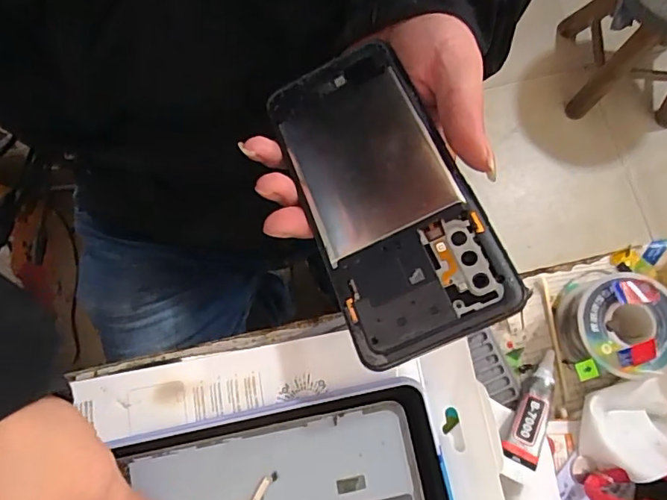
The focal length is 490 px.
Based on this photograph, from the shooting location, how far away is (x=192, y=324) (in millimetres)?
535

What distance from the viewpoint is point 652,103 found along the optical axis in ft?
3.632

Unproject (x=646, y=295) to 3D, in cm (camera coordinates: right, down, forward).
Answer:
(16.6, 2.4, 26.2)

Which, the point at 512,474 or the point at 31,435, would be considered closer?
the point at 31,435

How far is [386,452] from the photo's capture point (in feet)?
0.816

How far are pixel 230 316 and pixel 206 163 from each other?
0.222 metres

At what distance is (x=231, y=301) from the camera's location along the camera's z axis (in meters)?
0.562

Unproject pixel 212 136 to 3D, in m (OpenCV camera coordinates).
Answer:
(-0.091, -0.086, 0.372)

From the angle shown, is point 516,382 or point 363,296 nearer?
point 363,296

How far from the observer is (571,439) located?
26.4cm

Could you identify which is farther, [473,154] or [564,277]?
[564,277]

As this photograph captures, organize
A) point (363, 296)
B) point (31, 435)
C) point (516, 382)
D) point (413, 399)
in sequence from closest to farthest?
point (31, 435)
point (363, 296)
point (413, 399)
point (516, 382)

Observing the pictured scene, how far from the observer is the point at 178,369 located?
0.267 m

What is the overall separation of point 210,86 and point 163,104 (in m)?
0.036

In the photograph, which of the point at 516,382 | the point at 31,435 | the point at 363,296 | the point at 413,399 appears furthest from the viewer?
the point at 516,382

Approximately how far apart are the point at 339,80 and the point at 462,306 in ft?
0.456

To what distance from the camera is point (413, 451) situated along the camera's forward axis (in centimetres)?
24.7

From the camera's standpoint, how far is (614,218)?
1.074 m

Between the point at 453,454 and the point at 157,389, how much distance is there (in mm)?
160

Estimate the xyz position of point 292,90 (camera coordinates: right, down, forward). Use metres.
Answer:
(-0.023, -0.088, 0.274)

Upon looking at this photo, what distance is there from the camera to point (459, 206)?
220 mm

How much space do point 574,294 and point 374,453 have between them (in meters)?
0.148

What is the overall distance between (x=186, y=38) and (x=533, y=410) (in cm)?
31.1
